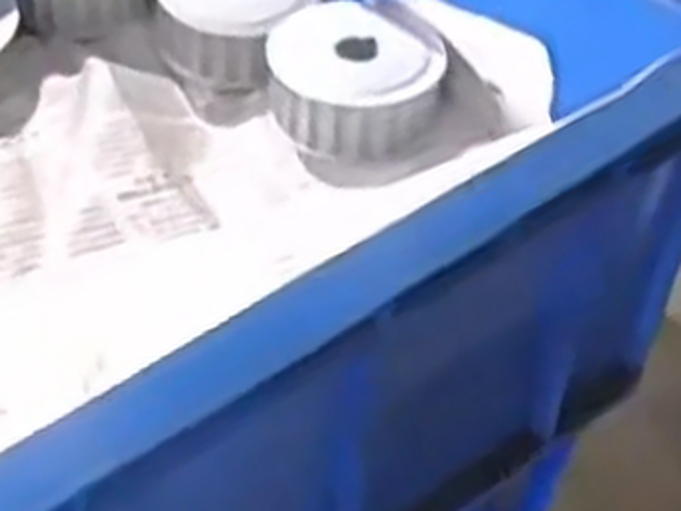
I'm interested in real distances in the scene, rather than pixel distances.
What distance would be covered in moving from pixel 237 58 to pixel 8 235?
0.113 meters

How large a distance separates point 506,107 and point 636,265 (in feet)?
0.235

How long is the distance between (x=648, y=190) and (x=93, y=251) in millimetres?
171

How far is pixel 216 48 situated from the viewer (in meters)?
0.522

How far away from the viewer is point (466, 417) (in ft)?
1.482

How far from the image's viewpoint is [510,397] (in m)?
0.463

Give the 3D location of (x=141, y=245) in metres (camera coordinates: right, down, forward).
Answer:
(-0.062, -0.003, 0.454)

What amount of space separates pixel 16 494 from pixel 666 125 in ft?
0.674

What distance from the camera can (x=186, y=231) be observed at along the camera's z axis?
46.2 centimetres

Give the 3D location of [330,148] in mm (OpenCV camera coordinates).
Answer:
(-4, -36, 497)

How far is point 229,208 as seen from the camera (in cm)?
47.4

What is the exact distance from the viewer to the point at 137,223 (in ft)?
1.510

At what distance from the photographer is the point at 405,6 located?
0.519 metres

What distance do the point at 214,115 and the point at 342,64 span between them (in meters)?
0.053

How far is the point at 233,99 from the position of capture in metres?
0.525

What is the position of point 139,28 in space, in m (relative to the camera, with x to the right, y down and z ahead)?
(-0.075, -0.084, 0.541)

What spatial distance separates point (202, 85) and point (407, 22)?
0.077 metres

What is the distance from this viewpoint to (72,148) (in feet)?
1.616
